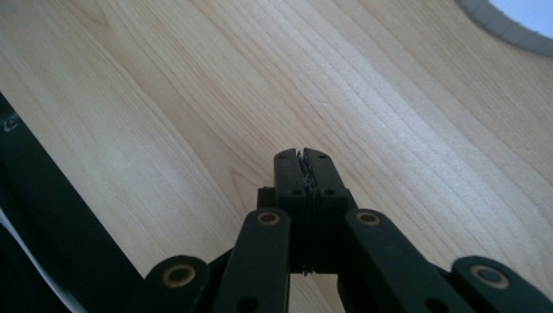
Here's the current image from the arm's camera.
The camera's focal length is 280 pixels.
Q1. Order the point at (x=51, y=292) and the point at (x=314, y=54) by distance to the camera: which is closest?
A1. Closer: the point at (x=314, y=54)

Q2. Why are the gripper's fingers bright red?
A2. They aren't; they're black.

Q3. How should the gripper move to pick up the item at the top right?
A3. Open the jaws and approach its rim gently.

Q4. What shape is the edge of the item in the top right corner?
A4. Curved, like part of a circle.

Q5. How far does the camera sit from the point at (x=50, y=124), in millimetres?
A5. About 211 mm.

Q6. Tell me: the spot near (x=514, y=20) or the point at (x=43, y=97), which is nearer the camera?
A6. The spot near (x=514, y=20) is closest.

